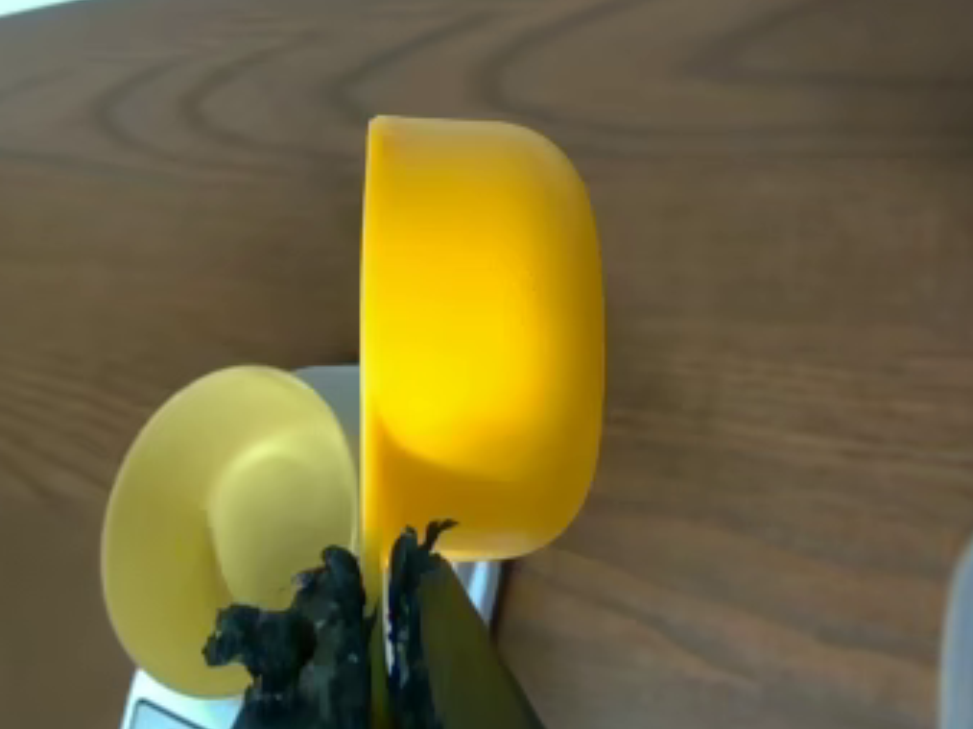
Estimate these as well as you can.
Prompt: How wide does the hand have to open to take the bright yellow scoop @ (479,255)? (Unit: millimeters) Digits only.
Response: 30

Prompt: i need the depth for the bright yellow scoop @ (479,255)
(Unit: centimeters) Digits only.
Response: 11.1

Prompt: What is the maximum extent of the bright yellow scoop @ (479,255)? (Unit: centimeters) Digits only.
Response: 5.6

